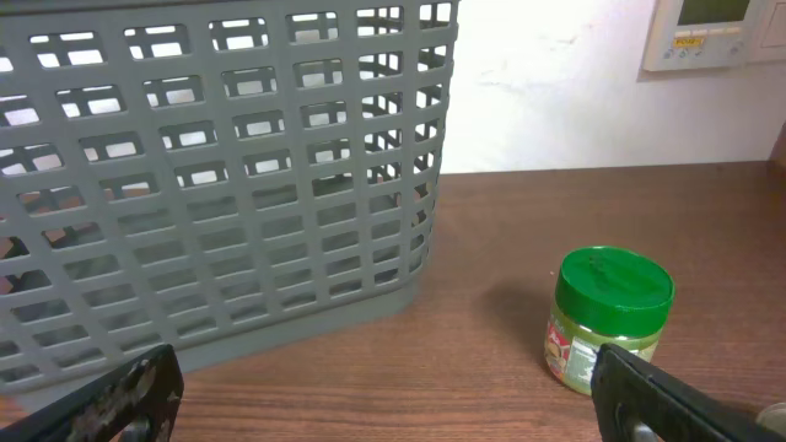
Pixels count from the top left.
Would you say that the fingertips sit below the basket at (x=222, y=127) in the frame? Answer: yes
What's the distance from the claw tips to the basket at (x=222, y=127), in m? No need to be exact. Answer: 0.17
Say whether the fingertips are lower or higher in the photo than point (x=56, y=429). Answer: higher
